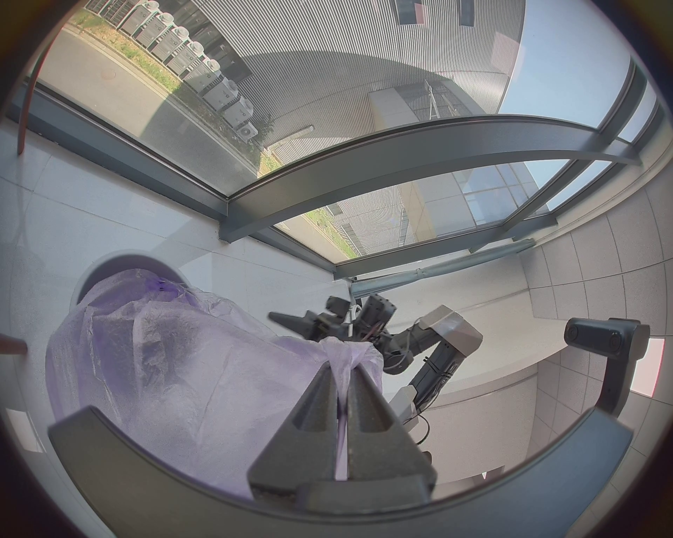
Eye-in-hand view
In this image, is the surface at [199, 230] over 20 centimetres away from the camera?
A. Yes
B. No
A
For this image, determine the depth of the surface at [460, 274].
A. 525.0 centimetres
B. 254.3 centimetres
B
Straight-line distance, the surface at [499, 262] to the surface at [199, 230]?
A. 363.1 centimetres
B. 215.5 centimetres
A
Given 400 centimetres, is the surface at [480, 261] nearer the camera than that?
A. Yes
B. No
A
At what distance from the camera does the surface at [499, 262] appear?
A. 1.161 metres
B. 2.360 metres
B
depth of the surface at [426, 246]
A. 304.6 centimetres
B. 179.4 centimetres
B
